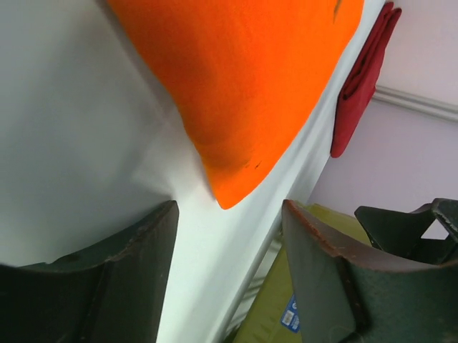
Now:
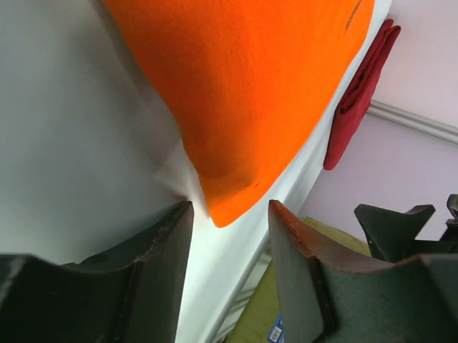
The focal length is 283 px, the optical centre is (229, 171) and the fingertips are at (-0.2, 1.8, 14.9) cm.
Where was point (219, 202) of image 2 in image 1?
[222, 184]
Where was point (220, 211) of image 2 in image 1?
[224, 192]
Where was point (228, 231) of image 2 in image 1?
[234, 213]
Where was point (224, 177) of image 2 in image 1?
[224, 158]
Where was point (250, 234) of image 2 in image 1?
[258, 220]
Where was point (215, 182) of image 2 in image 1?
[217, 163]
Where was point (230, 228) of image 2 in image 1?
[235, 210]
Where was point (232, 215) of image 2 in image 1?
[236, 196]
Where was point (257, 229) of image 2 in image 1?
[265, 215]
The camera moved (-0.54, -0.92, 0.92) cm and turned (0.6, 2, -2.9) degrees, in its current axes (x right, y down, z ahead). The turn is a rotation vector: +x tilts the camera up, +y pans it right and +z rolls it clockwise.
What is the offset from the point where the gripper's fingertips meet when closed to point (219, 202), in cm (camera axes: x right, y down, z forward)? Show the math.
In image 1: (222, 184)
Lens distortion: small
Without the rotation = (222, 184) rotated by (-0.6, -2, 2.9) degrees = (211, 186)
Shift in y = 186 - 202 = -16 px
Pixels from centre = 186 - 171 = 15 px
Depth = (focal length × move down - pixels from centre × move ahead) / shift = (283 × (-0.92) - 15 × 0.92) / (-16) = (-260.36 - 13.8) / (-16) = -274.16 / (-16) = 17.1 cm
Right of the camera = (x - centre x) × depth / focal length = (219 - 229) × 17.1 / 283 = -0.6 cm
Down from the camera = (y - centre y) × depth / focal length = (202 - 171) × 17.1 / 283 = 1.9 cm
Offset = (right, down, depth) - fingertips = (-0.6, 1.9, 17.1) - (-0.2, 1.8, 14.9) = (-0.4, 0.1, 2.2) cm
Would closing now pinch that exact spot? maybe
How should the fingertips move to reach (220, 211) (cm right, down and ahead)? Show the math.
In image 1: (224, 192)
Lens distortion: small
Without the rotation = (224, 192) rotated by (-0.6, -2, 2.9) degrees = (213, 194)
Shift in y = 194 - 211 = -17 px
Pixels from centre = 194 - 171 = 23 px
Depth = (focal length × move down - pixels from centre × move ahead) / shift = (283 × (-0.92) - 23 × 0.92) / (-17) = (-260.36 - 21.16) / (-17) = -281.52 / (-17) = 16.6 cm
Right of the camera = (x - centre x) × depth / focal length = (220 - 229) × 16.6 / 283 = -0.5 cm
Down from the camera = (y - centre y) × depth / focal length = (211 - 171) × 16.6 / 283 = 2.3 cm
Offset = (right, down, depth) - fingertips = (-0.5, 2.3, 16.6) - (-0.2, 1.8, 14.9) = (-0.3, 0.5, 1.7) cm
Would closing now pinch that exact spot? maybe
